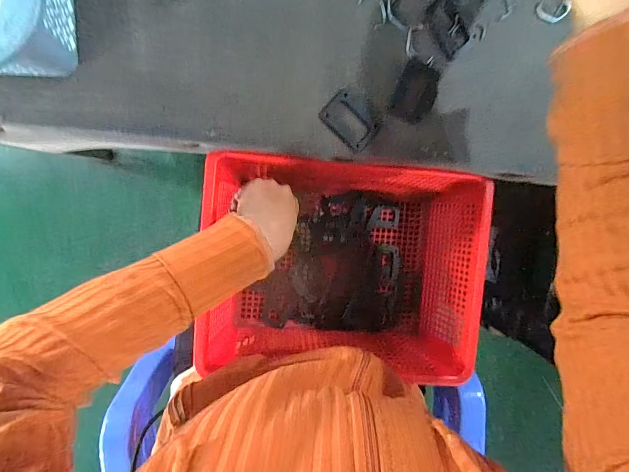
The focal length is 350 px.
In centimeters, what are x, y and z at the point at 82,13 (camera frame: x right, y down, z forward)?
(-19.1, -18.3, 29.1)

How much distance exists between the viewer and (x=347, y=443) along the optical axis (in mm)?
197

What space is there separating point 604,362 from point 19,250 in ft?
3.905

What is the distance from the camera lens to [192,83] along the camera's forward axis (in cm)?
30.6

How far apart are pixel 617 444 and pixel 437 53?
0.316 metres

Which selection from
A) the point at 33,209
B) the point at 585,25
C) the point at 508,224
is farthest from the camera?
the point at 33,209

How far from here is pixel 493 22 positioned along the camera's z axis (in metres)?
0.329

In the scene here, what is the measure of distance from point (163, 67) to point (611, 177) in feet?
1.118

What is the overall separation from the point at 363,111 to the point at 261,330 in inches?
11.33

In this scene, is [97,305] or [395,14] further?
[395,14]

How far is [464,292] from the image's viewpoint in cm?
40.3

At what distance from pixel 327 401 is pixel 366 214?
0.899 feet

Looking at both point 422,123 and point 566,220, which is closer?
point 566,220

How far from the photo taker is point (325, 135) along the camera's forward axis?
0.325 meters

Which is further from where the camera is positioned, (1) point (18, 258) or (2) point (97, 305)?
(1) point (18, 258)

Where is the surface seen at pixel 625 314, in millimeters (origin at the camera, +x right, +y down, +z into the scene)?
(200, 51, 227)

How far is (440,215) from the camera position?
1.463 ft

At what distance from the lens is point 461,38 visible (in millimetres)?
327

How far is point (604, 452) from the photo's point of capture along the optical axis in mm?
195

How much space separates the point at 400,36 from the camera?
0.322 metres

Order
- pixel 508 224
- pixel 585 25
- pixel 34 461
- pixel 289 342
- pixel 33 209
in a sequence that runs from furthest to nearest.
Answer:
pixel 33 209
pixel 508 224
pixel 289 342
pixel 585 25
pixel 34 461

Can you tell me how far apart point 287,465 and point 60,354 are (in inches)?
6.21

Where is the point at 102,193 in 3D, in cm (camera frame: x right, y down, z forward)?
(-54.4, -10.9, 91.0)
